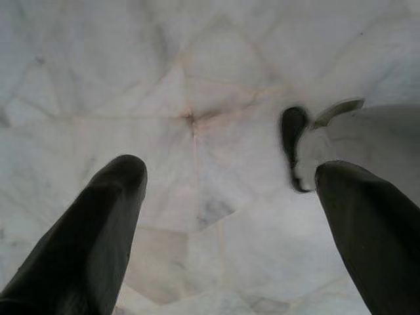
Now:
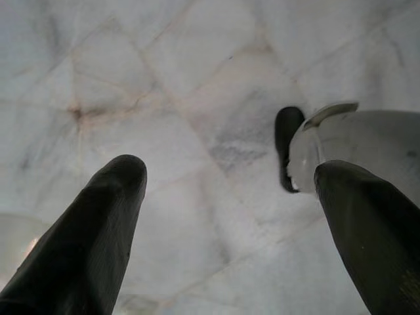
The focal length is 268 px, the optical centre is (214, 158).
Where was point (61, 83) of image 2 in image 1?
[171, 90]
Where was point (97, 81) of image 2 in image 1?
[209, 82]
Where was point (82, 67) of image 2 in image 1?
[192, 71]
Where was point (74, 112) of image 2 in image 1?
[187, 118]
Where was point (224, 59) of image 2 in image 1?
[351, 37]
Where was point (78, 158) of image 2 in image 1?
[194, 164]
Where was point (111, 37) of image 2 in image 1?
[221, 35]
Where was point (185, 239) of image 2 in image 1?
[316, 235]
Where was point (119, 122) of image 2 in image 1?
[235, 121]
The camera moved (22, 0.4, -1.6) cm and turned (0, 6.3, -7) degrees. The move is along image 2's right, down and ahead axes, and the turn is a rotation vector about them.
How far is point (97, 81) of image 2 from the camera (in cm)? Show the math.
Match in image 1: (209, 82)
Lens distortion: small
Without the rotation = (209, 82) rotated by (0, -6.3, 7) degrees = (189, 80)
Parallax in x = 189 - 97 = 92 px
Pixels from centre = 189 - 214 = -25 px
Depth = (focal length × move right - pixels from centre × move ahead) / parallax = (268 × 22 - (-25) × (-1.6)) / 92 = (5896 - 40) / 92 = 5856 / 92 = 63.7 cm
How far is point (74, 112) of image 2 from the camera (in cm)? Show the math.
Match in image 1: (187, 118)
Lens distortion: small
Without the rotation = (187, 118) rotated by (0, -6.3, 7) degrees = (162, 112)
Parallax in x = 162 - 74 = 88 px
Pixels from centre = 162 - 214 = -52 px
Depth = (focal length × move right - pixels from centre × move ahead) / parallax = (268 × 22 - (-52) × (-1.6)) / 88 = (5896 - 83.2) / 88 = 5812.8 / 88 = 66.1 cm
